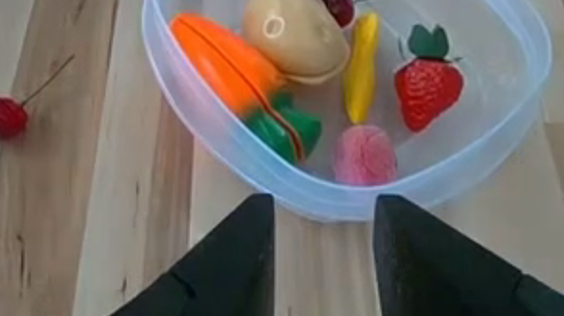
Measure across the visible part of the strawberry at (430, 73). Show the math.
Real span ≈ 2.9 cm
Edge pixels: (396, 85), (452, 66)
Span in the image = √((452 − 396)² + (85 − 66)²) = 59 px
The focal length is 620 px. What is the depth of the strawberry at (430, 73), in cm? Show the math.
Depth = focal length × real span ÷ span in the image = 620 × 2.9 ÷ 59 = 30.5 cm
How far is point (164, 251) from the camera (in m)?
0.266
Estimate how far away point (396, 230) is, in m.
0.091
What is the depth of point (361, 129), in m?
0.276
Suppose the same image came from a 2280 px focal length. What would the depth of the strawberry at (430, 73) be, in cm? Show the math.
Depth = focal length × real span ÷ span in the image = 2280 × 2.9 ÷ 59 = 112.1 cm
